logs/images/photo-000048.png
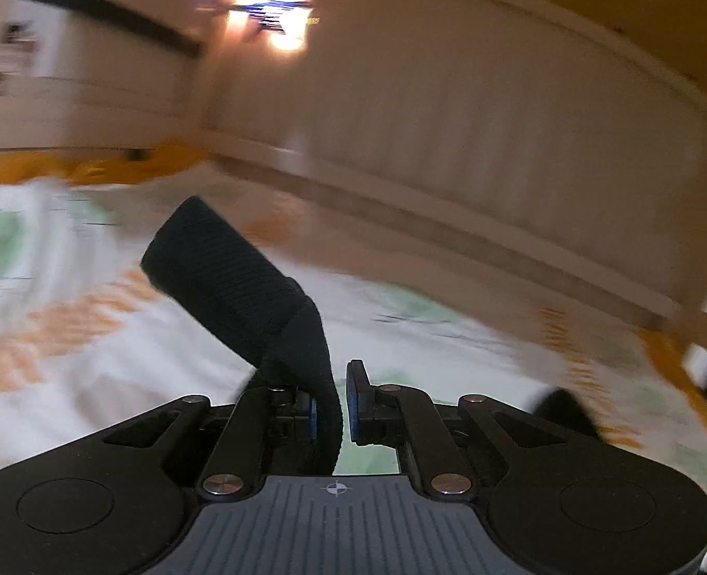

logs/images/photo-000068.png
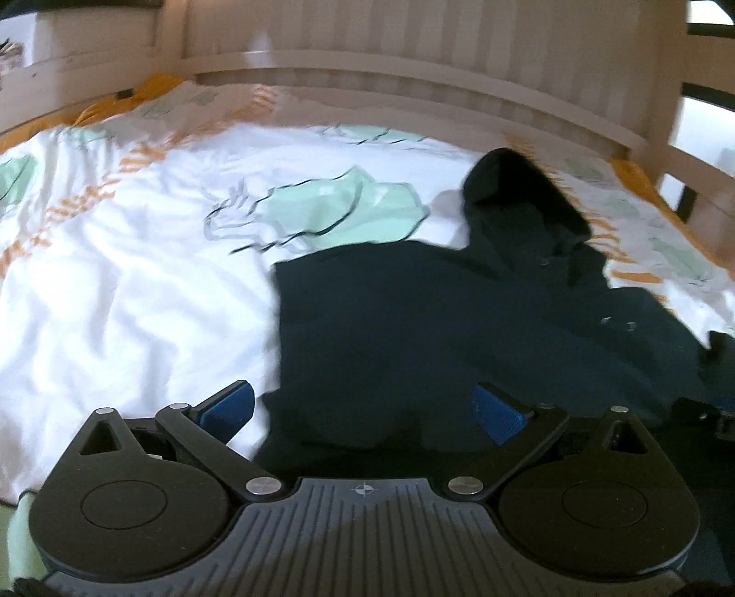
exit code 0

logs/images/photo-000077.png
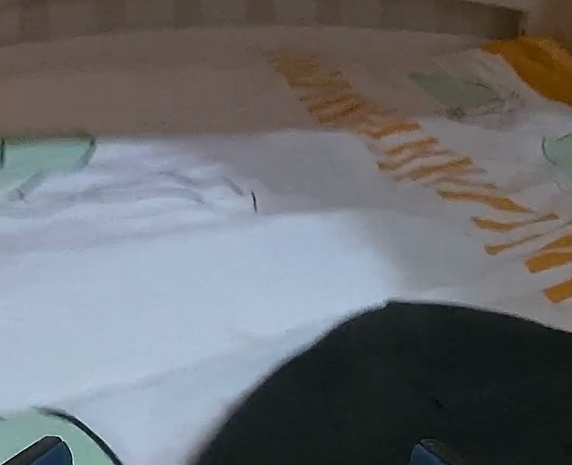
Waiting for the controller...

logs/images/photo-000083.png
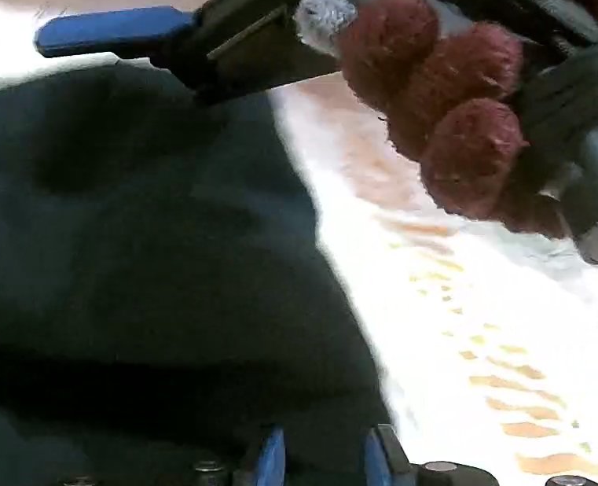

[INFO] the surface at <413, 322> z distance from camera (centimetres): 41.9
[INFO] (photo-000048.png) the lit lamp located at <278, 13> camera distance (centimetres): 102.5
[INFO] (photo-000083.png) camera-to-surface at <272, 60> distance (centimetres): 18.9
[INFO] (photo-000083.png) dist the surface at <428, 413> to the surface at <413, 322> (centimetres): 11.2
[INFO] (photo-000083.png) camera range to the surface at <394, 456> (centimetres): 10.9
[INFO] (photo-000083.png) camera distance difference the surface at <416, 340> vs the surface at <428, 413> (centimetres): 8.0
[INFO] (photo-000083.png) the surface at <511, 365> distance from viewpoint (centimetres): 41.3
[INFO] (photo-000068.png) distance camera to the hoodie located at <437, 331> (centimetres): 23.2
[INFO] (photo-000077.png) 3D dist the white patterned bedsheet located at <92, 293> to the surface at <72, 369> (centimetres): 6.3
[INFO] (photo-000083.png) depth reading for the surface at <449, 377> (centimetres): 36.0
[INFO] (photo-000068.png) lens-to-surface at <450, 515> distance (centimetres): 5.2
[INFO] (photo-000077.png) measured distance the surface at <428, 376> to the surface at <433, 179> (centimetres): 30.7
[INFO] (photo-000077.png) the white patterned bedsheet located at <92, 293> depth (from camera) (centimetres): 32.1
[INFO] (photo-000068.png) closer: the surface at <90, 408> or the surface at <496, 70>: surface at <90, 408>
